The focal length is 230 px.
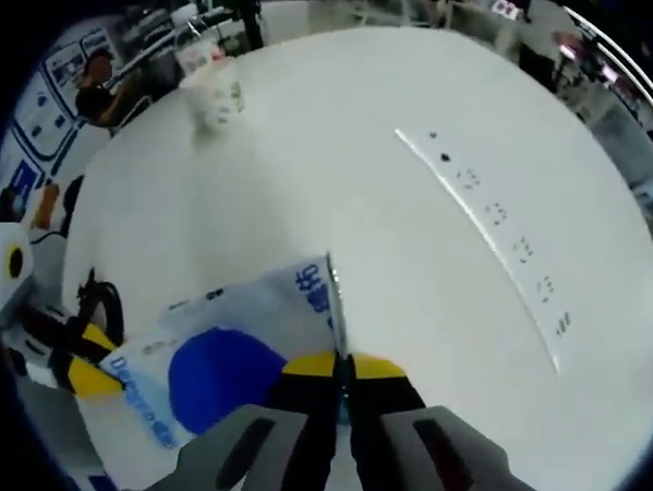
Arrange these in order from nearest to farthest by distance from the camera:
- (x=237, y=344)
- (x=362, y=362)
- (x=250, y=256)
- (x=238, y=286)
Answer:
(x=362, y=362)
(x=237, y=344)
(x=238, y=286)
(x=250, y=256)

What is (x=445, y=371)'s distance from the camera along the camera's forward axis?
122mm

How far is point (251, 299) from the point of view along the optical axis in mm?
137

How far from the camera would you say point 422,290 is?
146 mm

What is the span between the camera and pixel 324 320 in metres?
0.12

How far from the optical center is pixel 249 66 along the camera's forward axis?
33.3 cm

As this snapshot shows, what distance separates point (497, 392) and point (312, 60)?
0.50m

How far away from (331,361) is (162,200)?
0.24m

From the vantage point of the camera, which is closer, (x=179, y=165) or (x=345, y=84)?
(x=179, y=165)

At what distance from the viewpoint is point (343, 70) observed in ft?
0.92

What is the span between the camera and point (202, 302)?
5.77 inches

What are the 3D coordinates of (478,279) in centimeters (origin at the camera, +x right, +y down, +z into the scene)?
(11.2, 2.5, 14.4)

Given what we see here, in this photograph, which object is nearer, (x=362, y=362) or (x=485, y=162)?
(x=362, y=362)

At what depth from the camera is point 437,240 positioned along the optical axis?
0.523ft

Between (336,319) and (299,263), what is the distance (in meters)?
0.05

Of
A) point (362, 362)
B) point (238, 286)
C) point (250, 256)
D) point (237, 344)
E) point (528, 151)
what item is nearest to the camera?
point (362, 362)

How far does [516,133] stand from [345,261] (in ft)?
0.97

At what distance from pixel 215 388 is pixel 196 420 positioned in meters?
0.03

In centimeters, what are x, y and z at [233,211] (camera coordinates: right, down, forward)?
(-8.1, -3.0, 18.8)

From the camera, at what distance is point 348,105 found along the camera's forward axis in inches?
9.23

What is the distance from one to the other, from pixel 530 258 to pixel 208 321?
10.35 inches

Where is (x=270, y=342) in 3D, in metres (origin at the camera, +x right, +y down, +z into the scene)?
(-0.033, 0.056, 0.124)

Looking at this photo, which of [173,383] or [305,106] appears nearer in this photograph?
[173,383]
